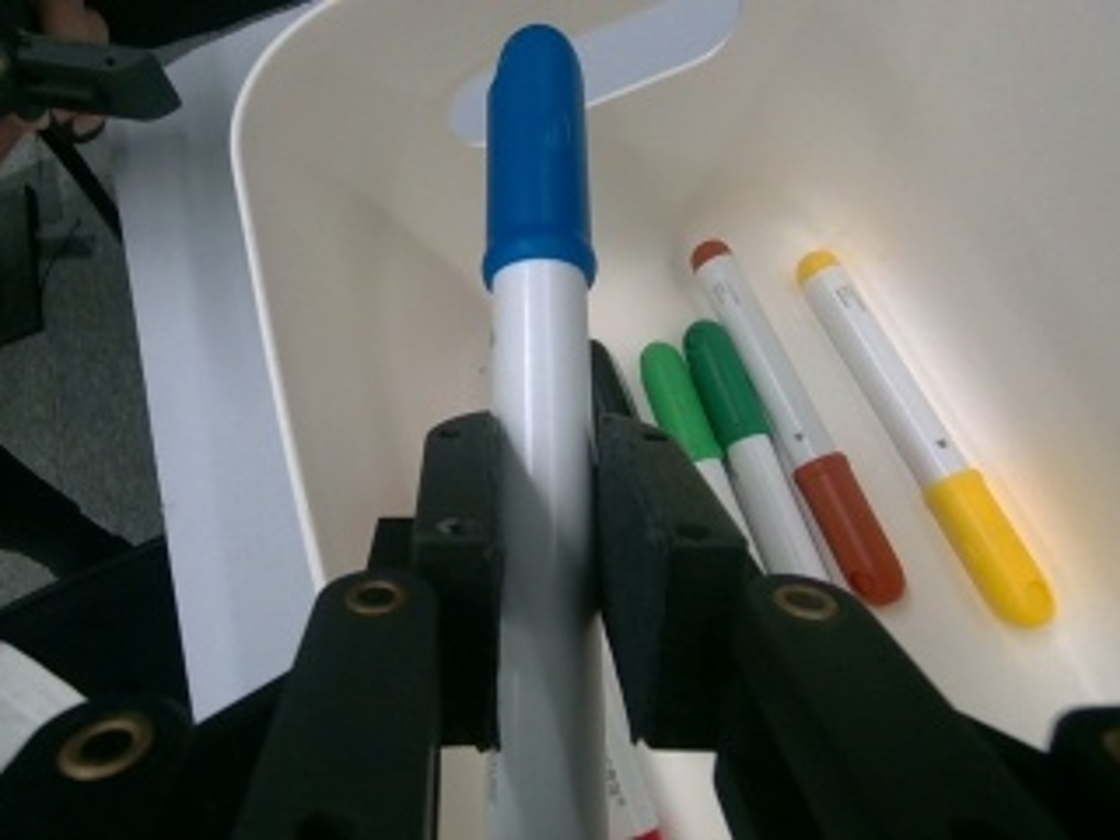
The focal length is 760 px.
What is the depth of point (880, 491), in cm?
24.3
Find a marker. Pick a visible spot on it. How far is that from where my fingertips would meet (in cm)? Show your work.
Where the fingertips would meet: pixel (528, 464), depth ≈ 11.2 cm
Marker: pixel (971, 516), depth ≈ 22.4 cm
Forward = object depth - fingertip depth = 22.4 - 11.2 = 11.2 cm
Right of the fingertips ≈ 14.0 cm
Down from the fingertips ≈ 2.2 cm
Total distance = sqrt(forward^2 + right^2 + down^2) = sqrt(11.2^2 + 14.0^2 + 2.2^2) = 18.1 cm
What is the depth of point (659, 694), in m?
0.076
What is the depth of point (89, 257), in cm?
128.6
